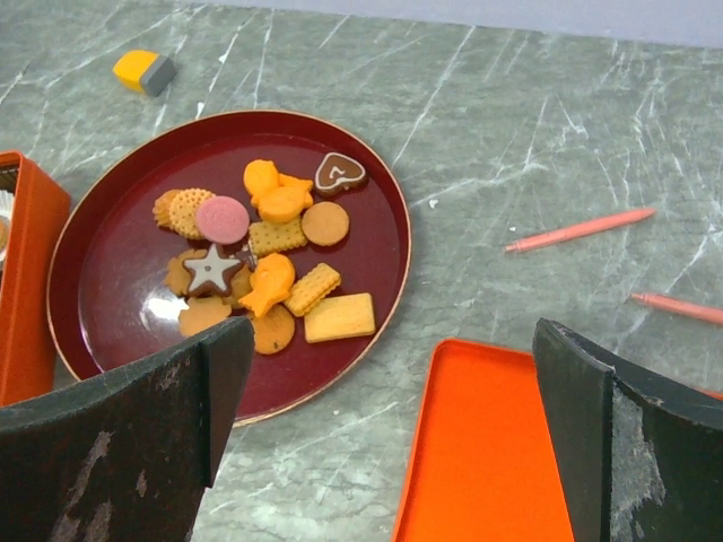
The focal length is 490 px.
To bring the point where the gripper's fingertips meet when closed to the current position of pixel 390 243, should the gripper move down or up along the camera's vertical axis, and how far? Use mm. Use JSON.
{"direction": "up", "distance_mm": 42}

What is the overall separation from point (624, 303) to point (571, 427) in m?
0.32

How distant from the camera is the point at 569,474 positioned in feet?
0.37

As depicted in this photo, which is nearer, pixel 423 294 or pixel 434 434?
pixel 434 434

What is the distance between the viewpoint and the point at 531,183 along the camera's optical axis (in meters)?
0.45

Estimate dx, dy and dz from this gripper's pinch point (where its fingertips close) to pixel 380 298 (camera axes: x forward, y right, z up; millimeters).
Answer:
(260, 7, -5)

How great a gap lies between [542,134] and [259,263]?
0.986 feet

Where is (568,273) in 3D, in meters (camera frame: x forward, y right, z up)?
(0.404, 0.178, -0.003)

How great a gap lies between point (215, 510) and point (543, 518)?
23.0 cm

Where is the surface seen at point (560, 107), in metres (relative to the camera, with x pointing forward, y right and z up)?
(0.486, 0.206, 0.169)

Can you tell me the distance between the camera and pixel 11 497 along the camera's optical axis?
0.07m

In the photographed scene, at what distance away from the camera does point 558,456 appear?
0.12 metres

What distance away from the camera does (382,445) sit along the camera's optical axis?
1.184ft

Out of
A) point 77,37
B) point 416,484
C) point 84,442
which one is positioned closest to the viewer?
point 84,442

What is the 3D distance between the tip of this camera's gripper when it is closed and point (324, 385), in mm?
226

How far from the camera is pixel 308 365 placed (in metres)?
0.39

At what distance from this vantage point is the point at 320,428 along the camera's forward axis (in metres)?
0.37

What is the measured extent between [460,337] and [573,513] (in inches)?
11.10

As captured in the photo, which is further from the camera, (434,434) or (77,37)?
(77,37)

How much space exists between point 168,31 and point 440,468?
56.7 cm

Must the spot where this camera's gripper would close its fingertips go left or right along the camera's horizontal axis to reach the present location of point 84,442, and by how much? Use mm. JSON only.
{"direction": "left", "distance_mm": 52}

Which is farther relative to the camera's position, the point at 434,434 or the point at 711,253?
the point at 711,253

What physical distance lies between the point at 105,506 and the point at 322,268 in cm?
33.0

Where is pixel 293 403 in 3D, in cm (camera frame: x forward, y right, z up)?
(37.6, -5.0, -10.0)

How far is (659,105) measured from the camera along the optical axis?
47.5 cm

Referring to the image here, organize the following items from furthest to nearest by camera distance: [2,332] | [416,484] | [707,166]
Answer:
[707,166] > [2,332] > [416,484]

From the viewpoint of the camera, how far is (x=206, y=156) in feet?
1.64
